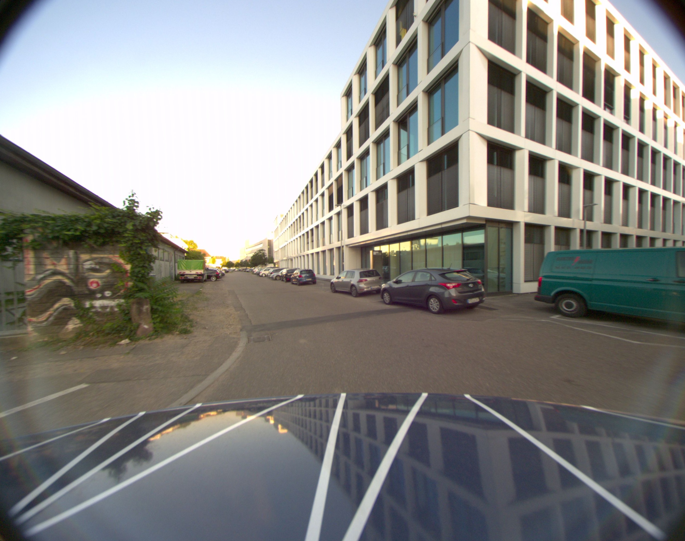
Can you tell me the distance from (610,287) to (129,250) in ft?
36.7

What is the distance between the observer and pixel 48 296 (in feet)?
14.7

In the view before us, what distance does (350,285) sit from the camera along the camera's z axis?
13.1 meters

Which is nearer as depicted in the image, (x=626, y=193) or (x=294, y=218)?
(x=626, y=193)

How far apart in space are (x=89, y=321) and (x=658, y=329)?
42.5ft

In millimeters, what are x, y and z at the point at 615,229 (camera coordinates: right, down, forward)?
(17532, -2831, 15540)

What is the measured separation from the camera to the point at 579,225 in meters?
13.6

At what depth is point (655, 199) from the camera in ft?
63.6

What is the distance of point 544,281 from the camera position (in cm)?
741

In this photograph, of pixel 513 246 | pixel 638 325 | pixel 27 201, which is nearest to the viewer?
pixel 27 201

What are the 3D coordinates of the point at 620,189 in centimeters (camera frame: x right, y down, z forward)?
(1825, -554, 1584)

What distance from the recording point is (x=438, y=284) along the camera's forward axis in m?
7.55

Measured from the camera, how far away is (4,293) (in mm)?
5268

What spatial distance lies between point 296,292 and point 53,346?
12.4m

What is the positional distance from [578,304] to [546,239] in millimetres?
7569

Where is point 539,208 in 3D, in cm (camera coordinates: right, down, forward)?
(983, -323, 1210)

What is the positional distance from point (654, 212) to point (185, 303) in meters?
33.5

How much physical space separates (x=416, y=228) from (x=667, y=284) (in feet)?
27.8

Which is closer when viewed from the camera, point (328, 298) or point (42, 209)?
point (42, 209)

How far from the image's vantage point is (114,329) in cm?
493

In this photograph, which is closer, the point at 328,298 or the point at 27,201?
the point at 27,201

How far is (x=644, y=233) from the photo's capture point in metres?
17.8

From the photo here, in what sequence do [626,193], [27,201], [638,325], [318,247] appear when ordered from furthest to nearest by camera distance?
[318,247]
[626,193]
[638,325]
[27,201]
